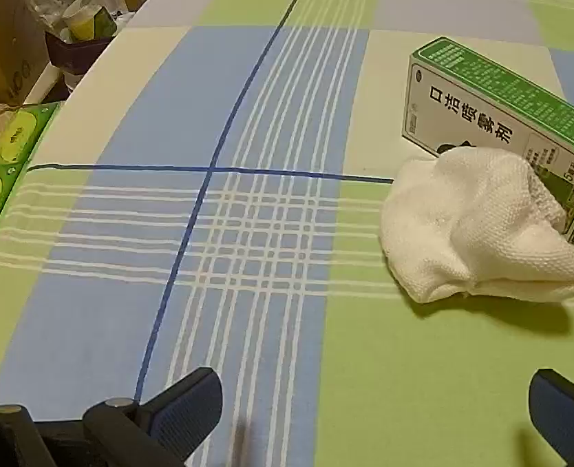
what is distance of the spot at pixel x=397, y=302 to the camera
Reply in plain English.

The spot at pixel x=397, y=302 lies at roughly 0.216 m from the camera.

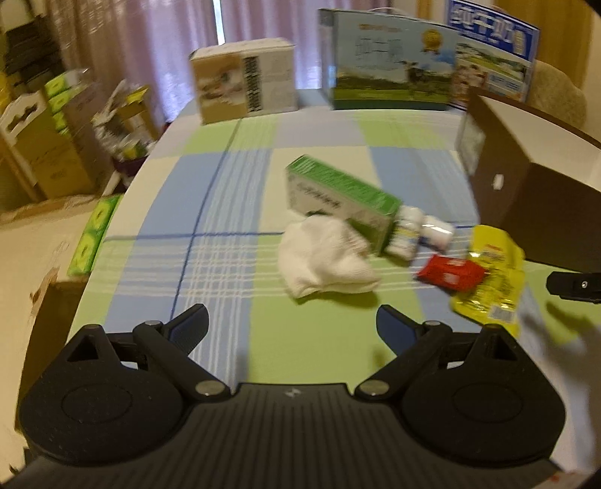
what is distance of the spot at pixel x=339, y=372 to the camera
Reply in plain English.

The spot at pixel x=339, y=372 lies at roughly 0.192 m from the camera.

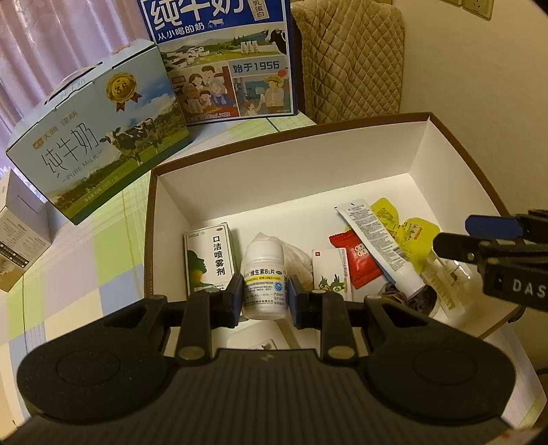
what is distance of the spot at pixel x=431, y=206 to the camera
Reply in plain English.

The spot at pixel x=431, y=206 lies at roughly 0.312 m from the camera.

